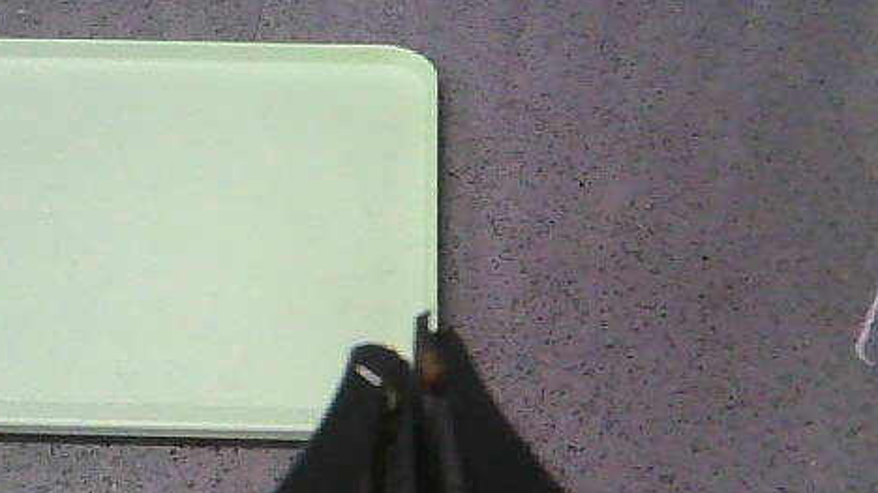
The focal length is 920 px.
The tray at 62,237: left or right of the hand?
left
How far forward until the jaws are level with the tray at 62,237? In inches, please.
11.1
